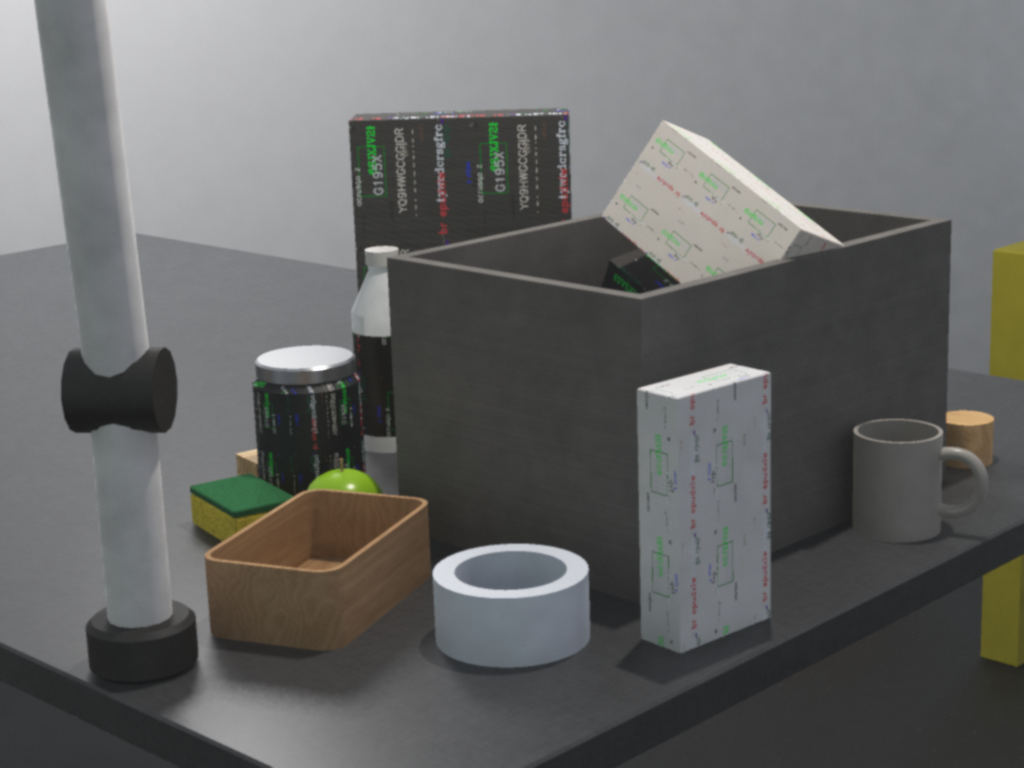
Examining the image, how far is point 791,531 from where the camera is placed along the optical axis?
4.706ft

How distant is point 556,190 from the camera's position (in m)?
1.73

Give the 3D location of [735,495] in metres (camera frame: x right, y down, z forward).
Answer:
(0.148, 0.074, 1.246)

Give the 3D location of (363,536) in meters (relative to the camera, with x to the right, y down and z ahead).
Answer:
(-0.112, 0.115, 1.419)

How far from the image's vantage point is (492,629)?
4.003ft

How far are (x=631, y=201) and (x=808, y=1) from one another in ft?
10.93

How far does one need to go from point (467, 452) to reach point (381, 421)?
289 mm

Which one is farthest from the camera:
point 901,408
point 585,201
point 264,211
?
point 585,201

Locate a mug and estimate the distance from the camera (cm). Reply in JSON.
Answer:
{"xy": [906, 480], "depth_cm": 141.9}

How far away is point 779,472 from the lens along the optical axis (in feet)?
4.63

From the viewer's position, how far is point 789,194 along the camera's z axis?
473.4 centimetres

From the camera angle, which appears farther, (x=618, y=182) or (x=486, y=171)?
(x=618, y=182)

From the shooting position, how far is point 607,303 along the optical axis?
1291mm

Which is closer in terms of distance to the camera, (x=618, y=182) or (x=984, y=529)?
(x=984, y=529)

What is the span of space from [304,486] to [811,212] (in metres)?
0.49

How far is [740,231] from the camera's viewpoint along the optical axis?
1.41m

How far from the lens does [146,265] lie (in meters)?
2.65

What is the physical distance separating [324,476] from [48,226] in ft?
7.65
